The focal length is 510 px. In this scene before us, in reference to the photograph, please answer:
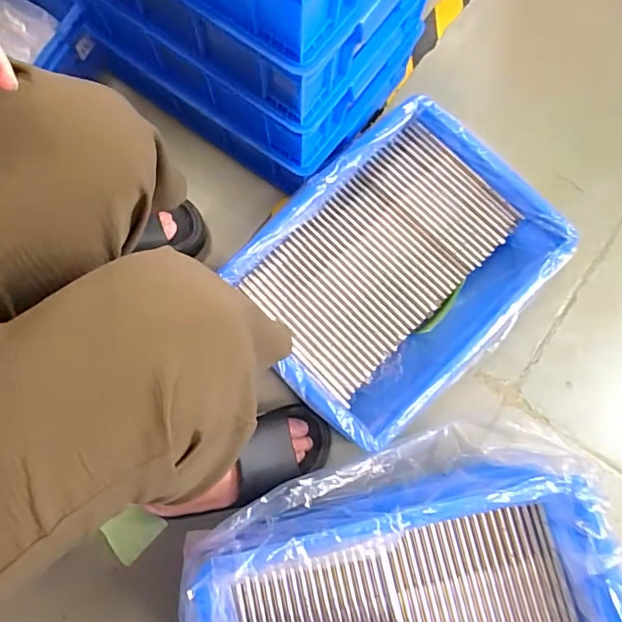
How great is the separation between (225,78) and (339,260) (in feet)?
0.903

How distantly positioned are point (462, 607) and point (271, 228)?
496mm

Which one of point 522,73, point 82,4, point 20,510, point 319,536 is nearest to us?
point 20,510

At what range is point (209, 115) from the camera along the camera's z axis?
72.3 centimetres

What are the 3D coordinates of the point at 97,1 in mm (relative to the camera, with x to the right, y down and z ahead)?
(-276, -400, 653)

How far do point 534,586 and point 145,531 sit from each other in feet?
1.597

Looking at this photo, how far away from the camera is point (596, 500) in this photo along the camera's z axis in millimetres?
509

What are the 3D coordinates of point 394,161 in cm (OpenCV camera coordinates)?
(12.0, -21.6, 73.2)

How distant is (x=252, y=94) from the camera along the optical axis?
0.598m

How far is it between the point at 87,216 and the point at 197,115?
43.7 centimetres

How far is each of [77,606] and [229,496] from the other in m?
0.256

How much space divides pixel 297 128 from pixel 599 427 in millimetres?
586

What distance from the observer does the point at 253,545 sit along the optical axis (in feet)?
1.660

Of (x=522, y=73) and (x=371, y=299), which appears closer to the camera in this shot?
(x=371, y=299)

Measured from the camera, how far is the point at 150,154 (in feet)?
1.244

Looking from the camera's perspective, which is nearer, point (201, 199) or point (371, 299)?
point (371, 299)

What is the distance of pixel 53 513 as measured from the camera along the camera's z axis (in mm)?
302

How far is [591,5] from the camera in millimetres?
878

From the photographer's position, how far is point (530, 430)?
2.102ft

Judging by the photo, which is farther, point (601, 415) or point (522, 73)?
point (522, 73)

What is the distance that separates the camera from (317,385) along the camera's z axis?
640 millimetres

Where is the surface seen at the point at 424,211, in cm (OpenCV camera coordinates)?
(16.2, -14.2, 72.8)

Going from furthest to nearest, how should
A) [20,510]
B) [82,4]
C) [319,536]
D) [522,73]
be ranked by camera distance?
[522,73]
[82,4]
[319,536]
[20,510]
